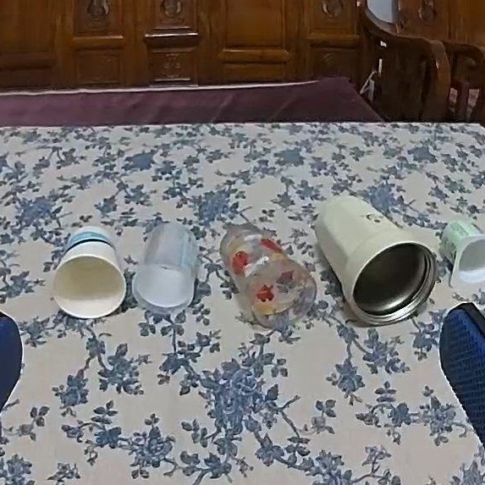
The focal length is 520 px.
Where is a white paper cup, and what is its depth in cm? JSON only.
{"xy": [89, 274], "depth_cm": 46.9}
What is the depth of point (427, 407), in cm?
38.1
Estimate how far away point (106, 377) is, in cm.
41.0
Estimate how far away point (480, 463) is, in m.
0.322
